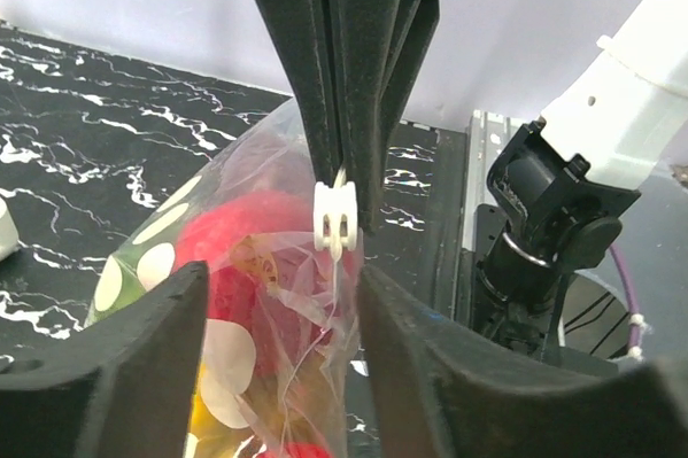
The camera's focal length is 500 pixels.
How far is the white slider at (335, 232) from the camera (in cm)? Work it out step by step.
Physical size ≈ 2.2 cm
Edges: (335, 181), (335, 262)
Size in the image = 262 - 181 = 81 px
Depth = focal length × physical size / size in the image = 500 × 2.2 / 81 = 13.6 cm
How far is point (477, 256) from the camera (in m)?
0.450
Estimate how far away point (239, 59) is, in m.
0.693
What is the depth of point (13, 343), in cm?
35.2
